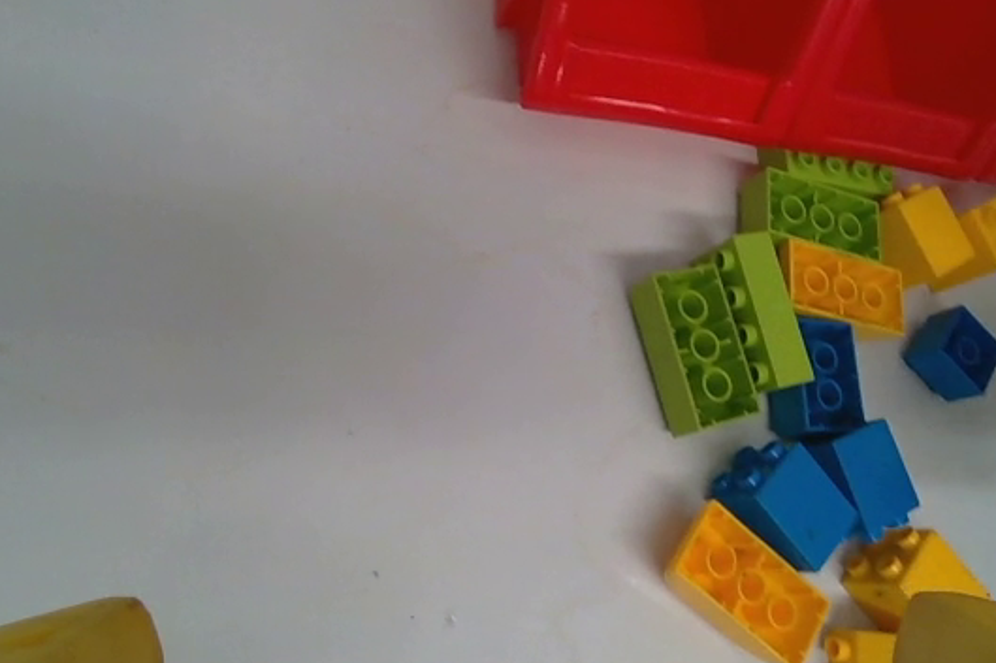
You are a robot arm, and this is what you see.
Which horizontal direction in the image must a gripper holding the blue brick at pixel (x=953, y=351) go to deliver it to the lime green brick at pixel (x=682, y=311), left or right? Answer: Left.
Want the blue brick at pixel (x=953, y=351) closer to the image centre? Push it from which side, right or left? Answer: Right.
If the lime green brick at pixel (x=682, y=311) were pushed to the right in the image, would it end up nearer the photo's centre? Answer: No.
